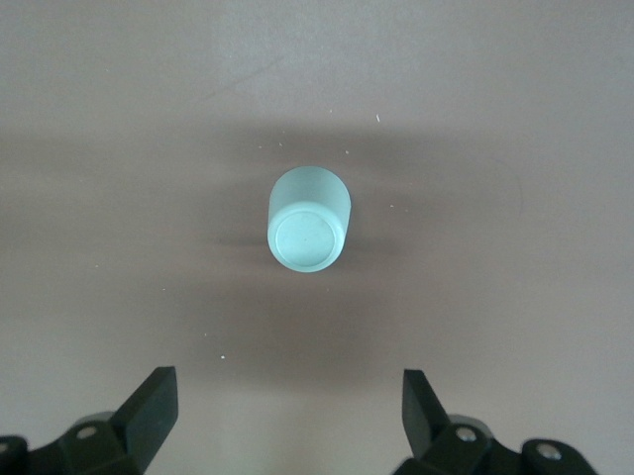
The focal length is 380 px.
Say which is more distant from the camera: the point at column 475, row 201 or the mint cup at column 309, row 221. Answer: the point at column 475, row 201
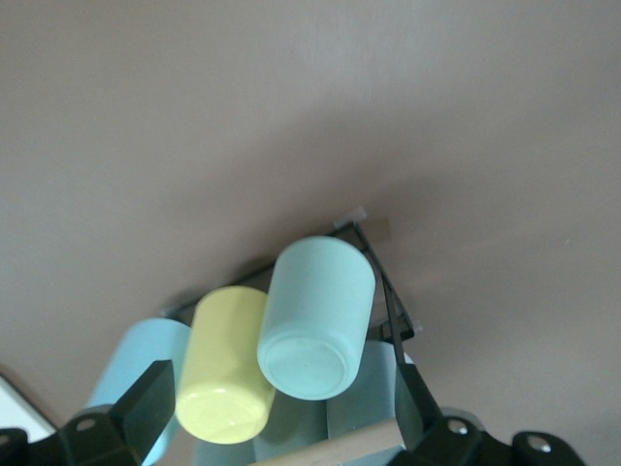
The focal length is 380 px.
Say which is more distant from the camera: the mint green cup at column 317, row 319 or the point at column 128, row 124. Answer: the point at column 128, row 124
